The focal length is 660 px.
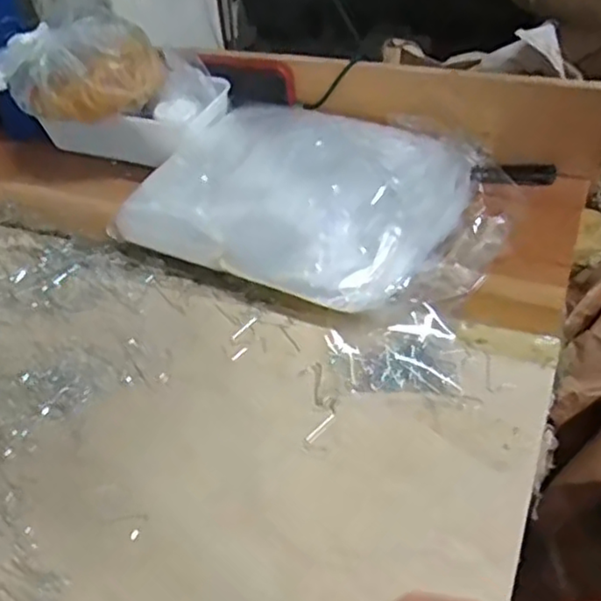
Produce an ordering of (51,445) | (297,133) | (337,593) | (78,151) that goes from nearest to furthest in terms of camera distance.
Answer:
(337,593), (51,445), (297,133), (78,151)

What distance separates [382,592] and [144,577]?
5.55 inches

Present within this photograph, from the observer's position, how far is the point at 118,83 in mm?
613

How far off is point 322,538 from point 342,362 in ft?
0.44

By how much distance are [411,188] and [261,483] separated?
0.26 meters

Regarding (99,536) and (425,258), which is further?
(425,258)

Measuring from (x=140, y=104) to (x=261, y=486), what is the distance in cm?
39.5

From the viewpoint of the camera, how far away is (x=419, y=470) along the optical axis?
420mm

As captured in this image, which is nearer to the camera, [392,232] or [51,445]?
[51,445]

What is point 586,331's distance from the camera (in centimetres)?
54.1

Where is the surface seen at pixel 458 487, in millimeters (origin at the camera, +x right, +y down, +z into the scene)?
(101, 119, 410)

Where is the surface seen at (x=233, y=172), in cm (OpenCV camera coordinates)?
(-5.7, -10.8, 57.3)

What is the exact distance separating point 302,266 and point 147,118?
0.764 feet

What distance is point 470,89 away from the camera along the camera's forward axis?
592mm

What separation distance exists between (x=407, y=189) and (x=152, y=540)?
1.052 feet

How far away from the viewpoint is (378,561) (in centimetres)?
38.0

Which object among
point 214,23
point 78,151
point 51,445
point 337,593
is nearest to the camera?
point 337,593

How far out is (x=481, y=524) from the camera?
0.39 m

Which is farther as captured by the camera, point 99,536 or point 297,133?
point 297,133

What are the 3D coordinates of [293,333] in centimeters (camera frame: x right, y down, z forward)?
(-0.5, 2.6, 51.1)

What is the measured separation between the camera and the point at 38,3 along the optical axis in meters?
0.70

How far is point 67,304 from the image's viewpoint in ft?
1.81

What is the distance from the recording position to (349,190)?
526 millimetres
